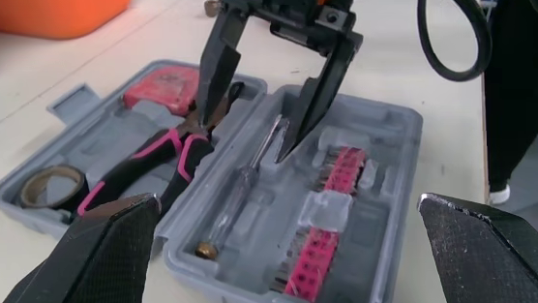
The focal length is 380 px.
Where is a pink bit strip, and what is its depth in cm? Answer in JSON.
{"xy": [317, 252], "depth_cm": 20.8}
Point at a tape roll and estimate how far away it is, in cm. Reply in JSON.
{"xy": [36, 184], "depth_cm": 25.9}
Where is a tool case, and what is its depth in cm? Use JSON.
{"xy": [287, 205], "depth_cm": 24.3}
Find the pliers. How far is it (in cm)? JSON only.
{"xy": [187, 142], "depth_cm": 27.4}
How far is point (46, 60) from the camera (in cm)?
42.0
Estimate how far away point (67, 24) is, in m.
0.44
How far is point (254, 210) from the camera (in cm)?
24.1
